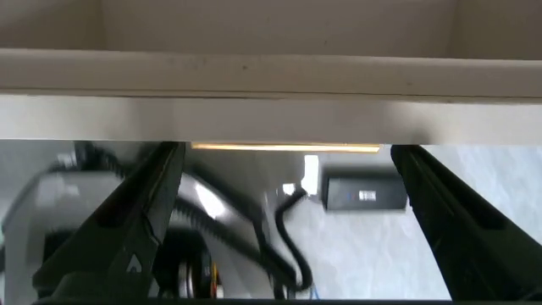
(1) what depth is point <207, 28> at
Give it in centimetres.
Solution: The camera is 25.0 centimetres from point <207, 28>.
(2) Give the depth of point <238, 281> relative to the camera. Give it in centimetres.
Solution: Close to 51.0 centimetres.
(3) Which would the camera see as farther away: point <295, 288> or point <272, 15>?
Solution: My answer is point <295, 288>.
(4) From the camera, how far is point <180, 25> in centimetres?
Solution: That's 24.9 centimetres.
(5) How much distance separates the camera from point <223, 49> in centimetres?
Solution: Its depth is about 24.8 centimetres.
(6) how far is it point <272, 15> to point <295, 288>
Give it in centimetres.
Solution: Best guess: 47.1 centimetres.
